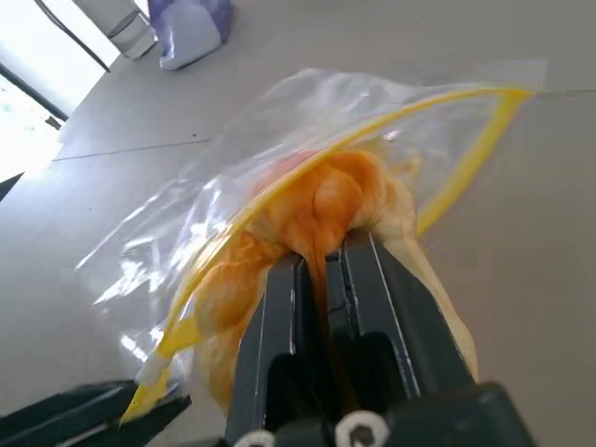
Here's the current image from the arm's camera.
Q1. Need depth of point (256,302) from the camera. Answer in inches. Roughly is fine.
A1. 4

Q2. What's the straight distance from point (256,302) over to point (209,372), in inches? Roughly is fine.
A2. 1

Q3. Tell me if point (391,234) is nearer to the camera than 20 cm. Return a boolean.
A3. True

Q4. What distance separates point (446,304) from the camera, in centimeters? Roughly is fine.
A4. 8

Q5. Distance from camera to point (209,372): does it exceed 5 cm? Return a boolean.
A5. True

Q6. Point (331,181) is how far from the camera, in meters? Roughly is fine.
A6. 0.10

